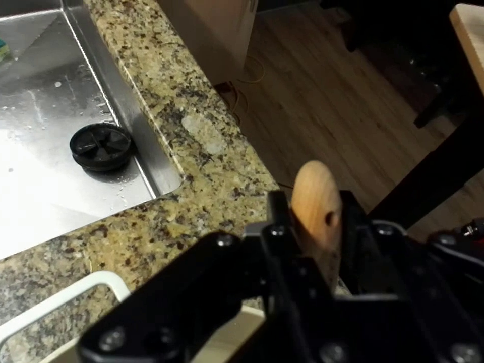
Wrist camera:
Query: i wonder if the black drain stopper at (101, 146) is wider than 40 millimetres
Result: yes
Query: What's the distance to the black drain stopper at (101, 146) from the camera position (mm)? No need to be exact. Say it as you would aloud.
Result: five hundred forty-three millimetres
